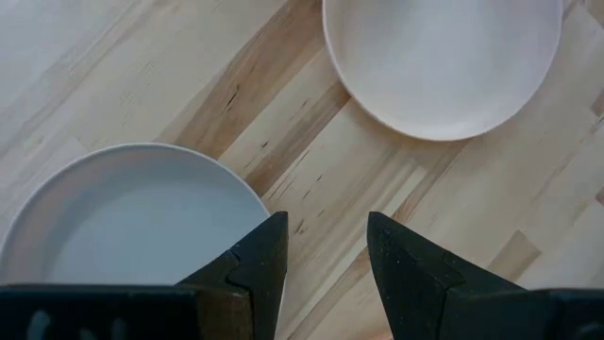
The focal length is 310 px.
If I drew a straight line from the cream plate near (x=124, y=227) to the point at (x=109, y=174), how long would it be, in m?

0.040 m

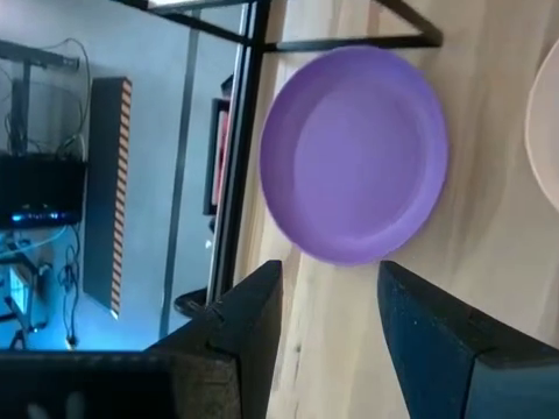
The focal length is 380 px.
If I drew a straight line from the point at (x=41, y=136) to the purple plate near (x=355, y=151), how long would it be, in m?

3.110 m

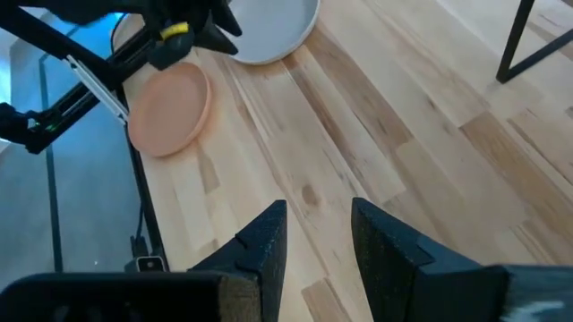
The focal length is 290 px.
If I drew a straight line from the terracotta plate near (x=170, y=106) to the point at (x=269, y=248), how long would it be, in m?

0.544 m

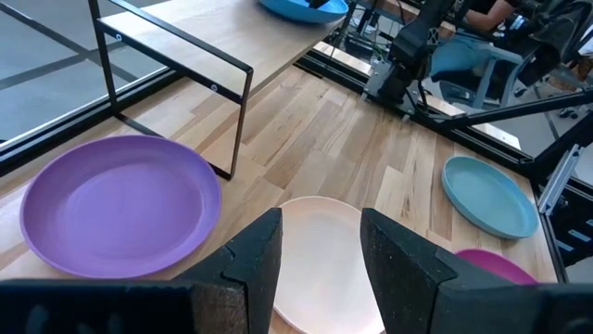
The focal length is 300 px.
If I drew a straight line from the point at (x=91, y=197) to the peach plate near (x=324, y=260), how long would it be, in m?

0.290 m

